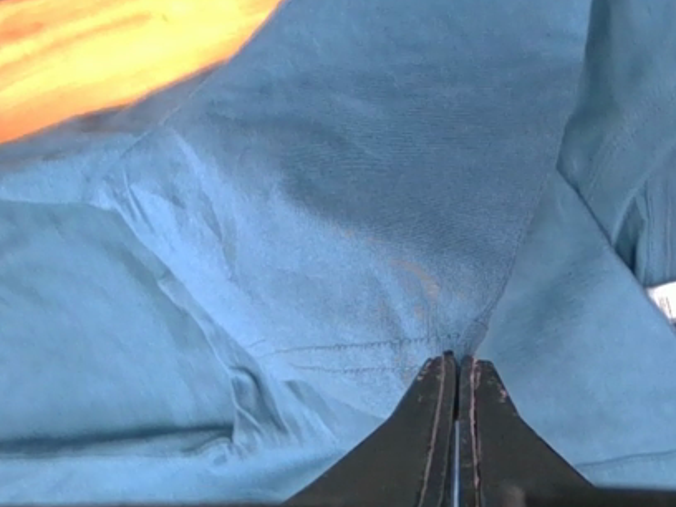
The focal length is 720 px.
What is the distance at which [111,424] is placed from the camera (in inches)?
14.53

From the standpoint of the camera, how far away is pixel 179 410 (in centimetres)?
35.7

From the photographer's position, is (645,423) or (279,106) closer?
(645,423)

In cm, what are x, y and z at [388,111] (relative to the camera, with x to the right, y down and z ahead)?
(2.1, -5.6, 28.4)

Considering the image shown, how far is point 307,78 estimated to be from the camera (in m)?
0.300

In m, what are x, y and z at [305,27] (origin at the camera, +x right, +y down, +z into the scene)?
(-0.012, -0.092, 0.301)

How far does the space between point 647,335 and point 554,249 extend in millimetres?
50

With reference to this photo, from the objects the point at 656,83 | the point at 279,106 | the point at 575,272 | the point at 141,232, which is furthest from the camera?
the point at 141,232

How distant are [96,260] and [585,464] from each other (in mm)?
244

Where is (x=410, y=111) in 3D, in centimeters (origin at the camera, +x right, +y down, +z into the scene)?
(2.9, -5.5, 28.2)

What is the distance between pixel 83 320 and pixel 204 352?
0.065 meters

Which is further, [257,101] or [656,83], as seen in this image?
[257,101]

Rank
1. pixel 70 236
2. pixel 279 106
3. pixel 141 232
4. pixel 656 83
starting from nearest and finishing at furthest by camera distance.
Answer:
pixel 656 83
pixel 279 106
pixel 141 232
pixel 70 236

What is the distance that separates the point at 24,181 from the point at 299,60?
146mm

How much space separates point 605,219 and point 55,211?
0.841ft

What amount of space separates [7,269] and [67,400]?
7.1 cm

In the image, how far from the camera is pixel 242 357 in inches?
13.42

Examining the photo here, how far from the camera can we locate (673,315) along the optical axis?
0.264 metres

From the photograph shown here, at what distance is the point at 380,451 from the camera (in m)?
0.092

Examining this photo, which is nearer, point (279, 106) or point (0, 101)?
point (279, 106)

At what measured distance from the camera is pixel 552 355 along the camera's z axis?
0.280 metres

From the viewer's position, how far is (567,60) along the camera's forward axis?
10.34 inches

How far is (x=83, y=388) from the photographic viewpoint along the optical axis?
14.75 inches
